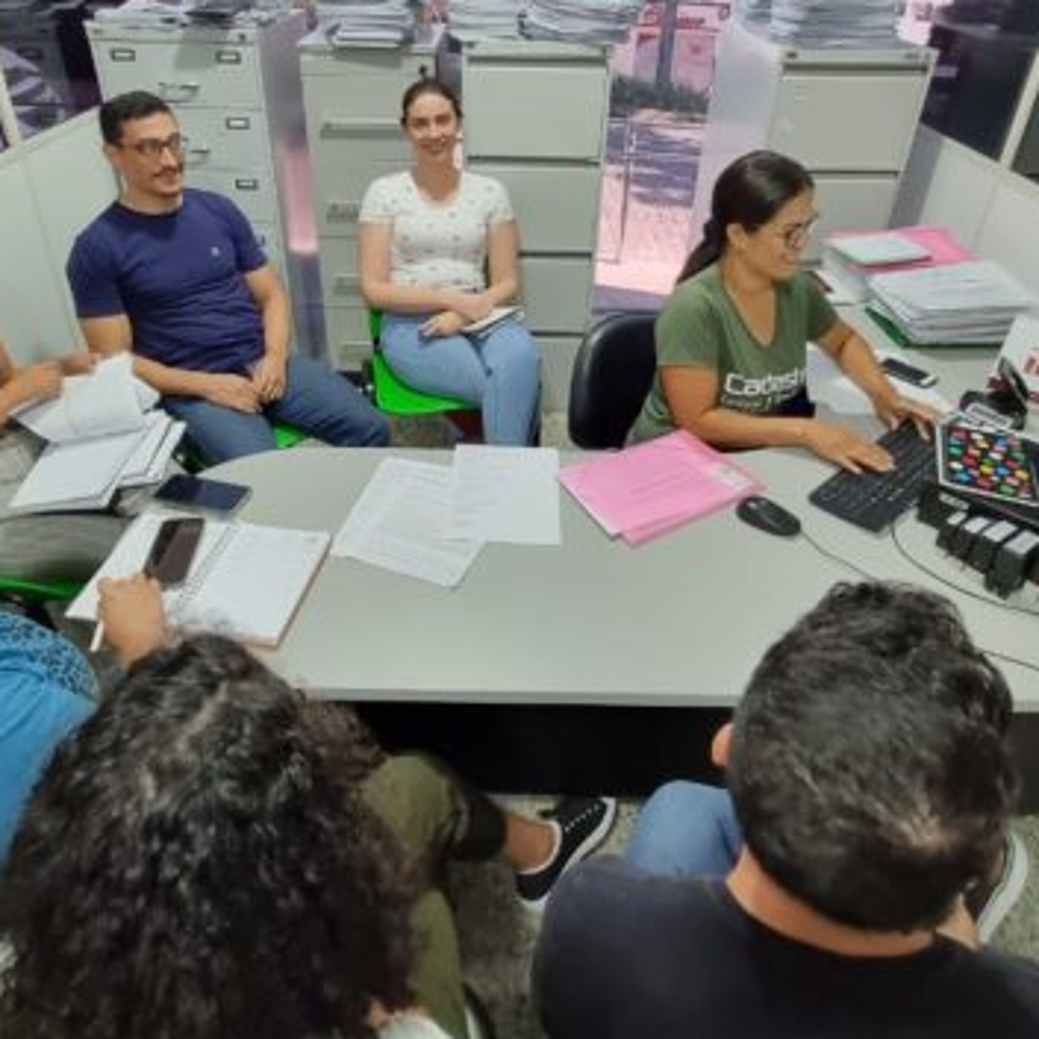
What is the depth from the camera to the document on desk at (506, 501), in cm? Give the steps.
Edge pixels: (452, 495), (561, 495)
True size across the line of sight ~ 19.7 cm
Apparent size = 561 - 452 = 109 px
Focal length ~ 810 px
Depth = focal length * true size / apparent size = 810 * 19.7 / 109 = 146.4 cm
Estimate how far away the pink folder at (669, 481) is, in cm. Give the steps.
Edge pixels: (560, 472), (754, 485)
True size across the line of sight ~ 35.7 cm
Apparent size = sqrt((754 - 560)**2 + (485 - 472)**2) = 194 px
Depth = focal length * true size / apparent size = 810 * 35.7 / 194 = 149.1 cm
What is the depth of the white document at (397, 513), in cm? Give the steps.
Edge pixels: (349, 512), (480, 551)
True size across the line of sight ~ 23.3 cm
Apparent size = sqrt((480 - 349)**2 + (551 - 512)**2) = 137 px
Depth = focal length * true size / apparent size = 810 * 23.3 / 137 = 137.8 cm
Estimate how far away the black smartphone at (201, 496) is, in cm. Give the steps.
Edge pixels: (157, 487), (246, 500)
True size across the line of sight ~ 16.1 cm
Apparent size = sqrt((246 - 157)**2 + (500 - 487)**2) = 90 px
Depth = focal length * true size / apparent size = 810 * 16.1 / 90 = 144.9 cm
